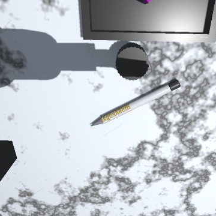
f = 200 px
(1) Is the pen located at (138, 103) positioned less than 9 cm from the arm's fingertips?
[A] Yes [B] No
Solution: [B] No
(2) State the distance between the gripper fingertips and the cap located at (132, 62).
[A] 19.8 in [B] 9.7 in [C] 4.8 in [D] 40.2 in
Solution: [C] 4.8 in
